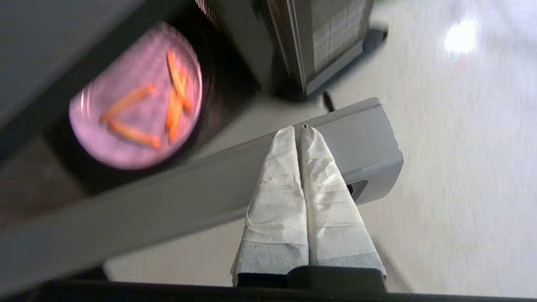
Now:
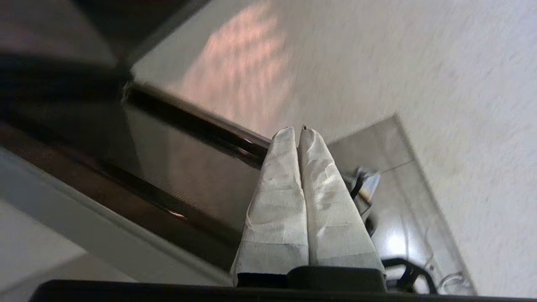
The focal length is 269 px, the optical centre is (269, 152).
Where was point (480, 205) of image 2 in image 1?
out of view
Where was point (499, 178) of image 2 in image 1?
[493, 277]
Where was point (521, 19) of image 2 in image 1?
[461, 137]
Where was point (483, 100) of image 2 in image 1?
[453, 206]
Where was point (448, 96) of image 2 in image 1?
[422, 205]
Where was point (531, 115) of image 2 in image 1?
[498, 214]
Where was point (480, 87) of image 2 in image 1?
[447, 195]
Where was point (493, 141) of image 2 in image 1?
[474, 241]
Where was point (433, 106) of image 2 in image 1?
[411, 216]
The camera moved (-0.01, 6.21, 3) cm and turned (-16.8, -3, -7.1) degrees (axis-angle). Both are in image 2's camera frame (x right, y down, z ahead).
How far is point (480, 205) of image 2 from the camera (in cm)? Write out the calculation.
Same point in image 1: out of view, so can't triangulate
Depth by eye ≈ 35.3 cm
